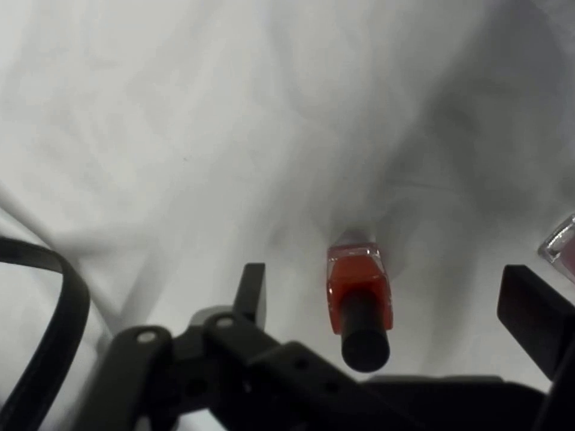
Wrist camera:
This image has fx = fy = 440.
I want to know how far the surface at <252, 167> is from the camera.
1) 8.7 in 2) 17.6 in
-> 1
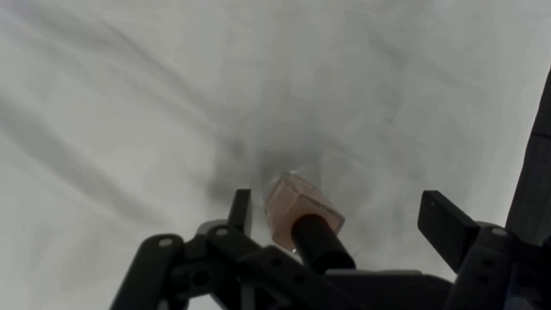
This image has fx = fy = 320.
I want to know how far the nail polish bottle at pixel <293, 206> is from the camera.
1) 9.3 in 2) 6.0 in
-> 2
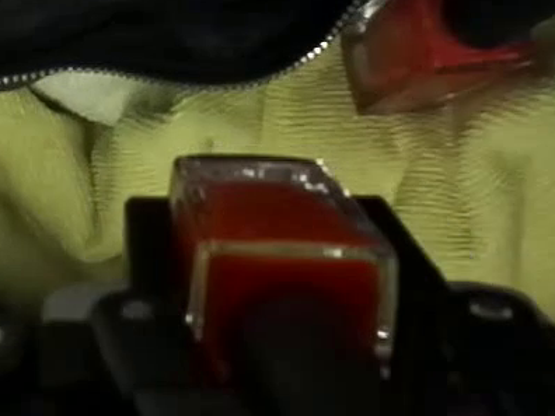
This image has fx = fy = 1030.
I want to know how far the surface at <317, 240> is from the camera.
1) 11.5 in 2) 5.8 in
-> 2
